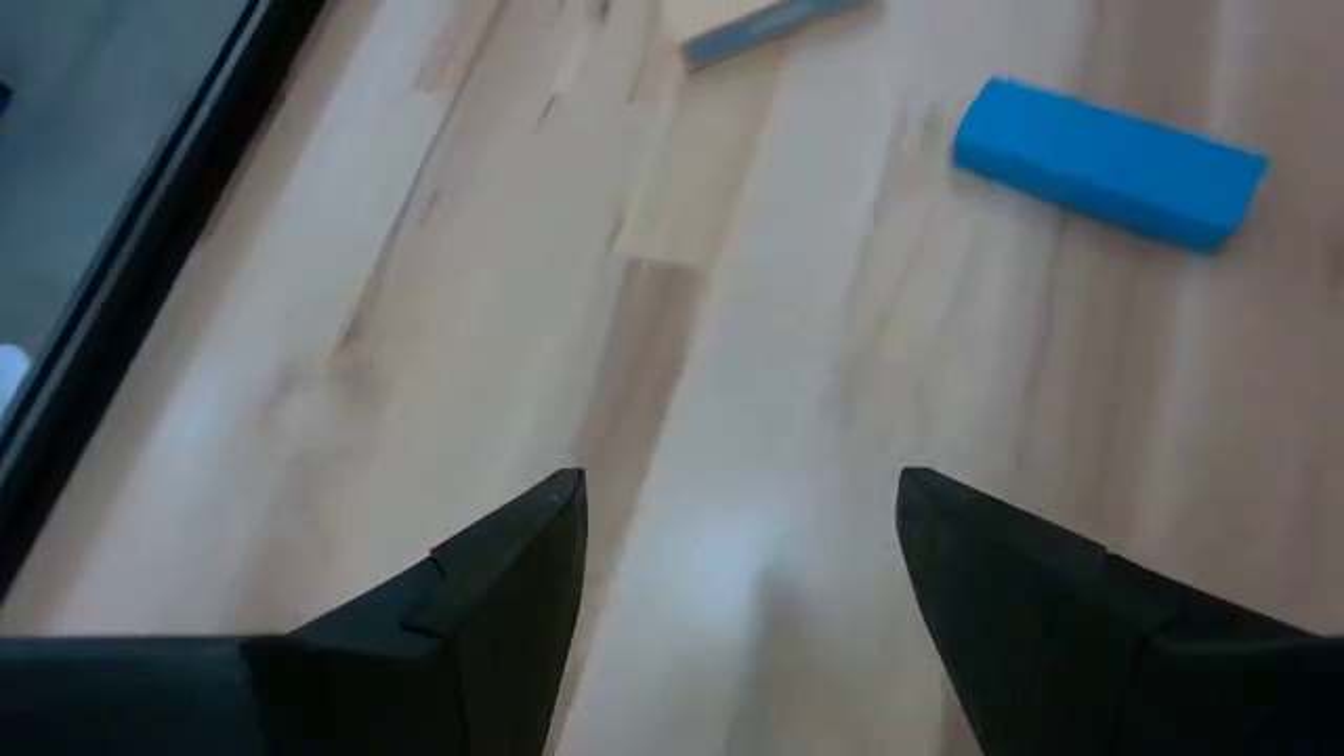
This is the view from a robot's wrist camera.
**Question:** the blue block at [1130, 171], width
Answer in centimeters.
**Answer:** ~2.8 cm

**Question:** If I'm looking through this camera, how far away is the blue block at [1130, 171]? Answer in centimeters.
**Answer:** ~18.3 cm

